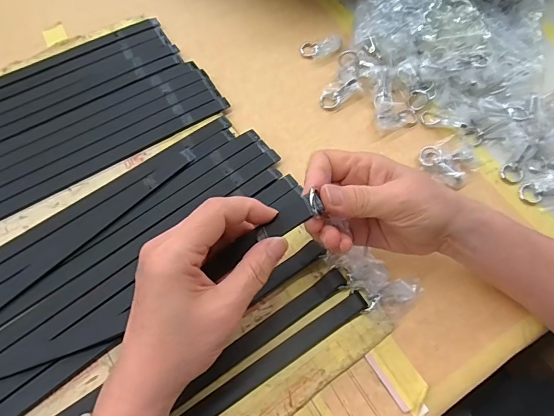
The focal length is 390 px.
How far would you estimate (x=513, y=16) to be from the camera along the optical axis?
0.454 meters

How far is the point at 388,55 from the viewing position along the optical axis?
430 millimetres

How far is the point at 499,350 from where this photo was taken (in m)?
0.315

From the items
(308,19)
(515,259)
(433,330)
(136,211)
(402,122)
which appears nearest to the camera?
(515,259)

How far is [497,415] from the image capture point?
0.824 metres

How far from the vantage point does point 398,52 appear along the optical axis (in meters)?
0.429

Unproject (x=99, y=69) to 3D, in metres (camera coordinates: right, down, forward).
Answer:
(-0.195, -0.154, 0.436)

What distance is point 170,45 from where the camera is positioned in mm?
448

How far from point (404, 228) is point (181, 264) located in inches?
6.13

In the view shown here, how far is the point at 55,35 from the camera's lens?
0.465 m

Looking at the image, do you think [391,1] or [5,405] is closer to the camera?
[5,405]

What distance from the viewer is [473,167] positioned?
15.21 inches

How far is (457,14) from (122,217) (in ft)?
1.379

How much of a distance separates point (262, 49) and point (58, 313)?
1.114 ft

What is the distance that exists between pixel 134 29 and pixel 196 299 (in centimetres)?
36.4

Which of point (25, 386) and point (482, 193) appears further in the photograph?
point (482, 193)

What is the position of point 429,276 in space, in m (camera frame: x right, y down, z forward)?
(0.137, 0.061, 0.345)

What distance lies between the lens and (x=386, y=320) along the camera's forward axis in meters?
0.321

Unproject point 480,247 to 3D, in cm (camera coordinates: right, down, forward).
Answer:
(16.0, 3.1, 29.8)

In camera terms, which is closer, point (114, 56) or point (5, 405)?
point (5, 405)

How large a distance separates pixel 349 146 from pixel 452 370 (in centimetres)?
22.6

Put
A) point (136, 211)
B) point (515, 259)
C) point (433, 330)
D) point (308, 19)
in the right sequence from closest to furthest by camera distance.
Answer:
point (515, 259) < point (433, 330) < point (136, 211) < point (308, 19)

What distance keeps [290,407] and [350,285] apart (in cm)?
10.2
